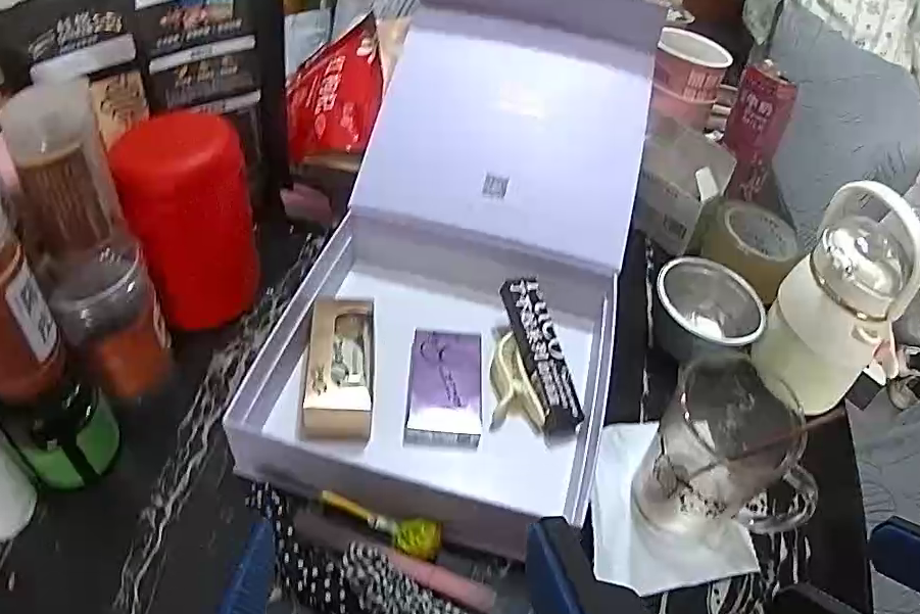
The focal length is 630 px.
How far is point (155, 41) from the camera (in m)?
0.414
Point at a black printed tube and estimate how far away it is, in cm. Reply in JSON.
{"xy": [542, 356], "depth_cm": 43.6}
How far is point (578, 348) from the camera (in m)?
0.483
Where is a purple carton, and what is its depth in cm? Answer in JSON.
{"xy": [445, 386], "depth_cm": 43.7}
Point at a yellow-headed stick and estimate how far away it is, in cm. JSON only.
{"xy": [402, 532], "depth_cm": 36.3}
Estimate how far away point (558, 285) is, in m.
0.488
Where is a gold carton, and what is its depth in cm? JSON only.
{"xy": [338, 369], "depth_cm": 41.7}
